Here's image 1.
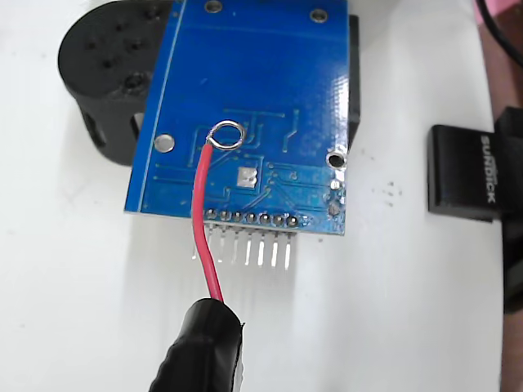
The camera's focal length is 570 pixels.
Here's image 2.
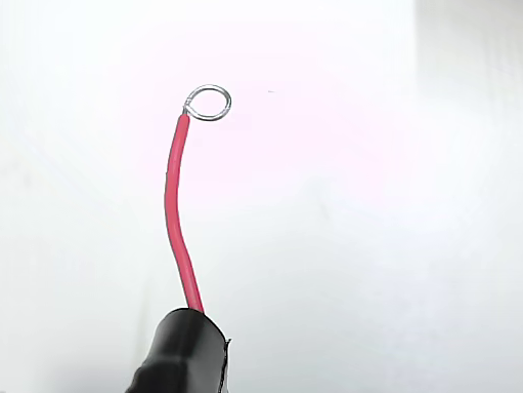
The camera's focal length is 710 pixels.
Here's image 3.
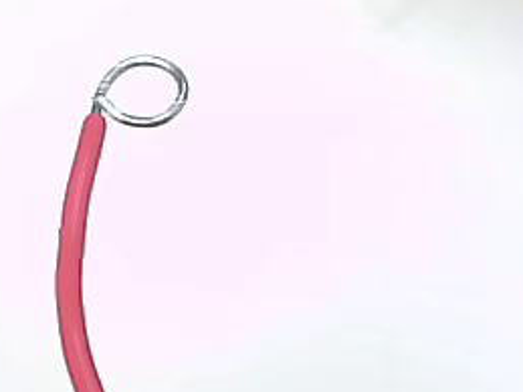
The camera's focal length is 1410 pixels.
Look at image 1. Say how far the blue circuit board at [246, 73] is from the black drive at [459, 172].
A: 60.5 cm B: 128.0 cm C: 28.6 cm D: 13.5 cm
D
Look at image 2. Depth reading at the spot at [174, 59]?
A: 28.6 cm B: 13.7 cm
A
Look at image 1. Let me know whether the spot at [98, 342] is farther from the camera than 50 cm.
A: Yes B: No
B
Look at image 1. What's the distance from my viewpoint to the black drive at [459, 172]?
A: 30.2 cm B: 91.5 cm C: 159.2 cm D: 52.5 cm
A
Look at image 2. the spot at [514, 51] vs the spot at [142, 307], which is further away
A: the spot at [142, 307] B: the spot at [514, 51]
B
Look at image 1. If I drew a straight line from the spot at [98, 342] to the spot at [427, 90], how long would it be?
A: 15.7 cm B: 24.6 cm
B
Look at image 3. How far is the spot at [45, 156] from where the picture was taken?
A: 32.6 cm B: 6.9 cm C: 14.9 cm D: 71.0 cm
A
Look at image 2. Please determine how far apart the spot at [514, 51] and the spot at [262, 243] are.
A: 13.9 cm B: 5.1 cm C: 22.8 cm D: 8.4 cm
A
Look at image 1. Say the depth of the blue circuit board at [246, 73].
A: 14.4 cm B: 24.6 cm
B
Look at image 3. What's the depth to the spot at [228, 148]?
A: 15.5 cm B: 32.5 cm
B
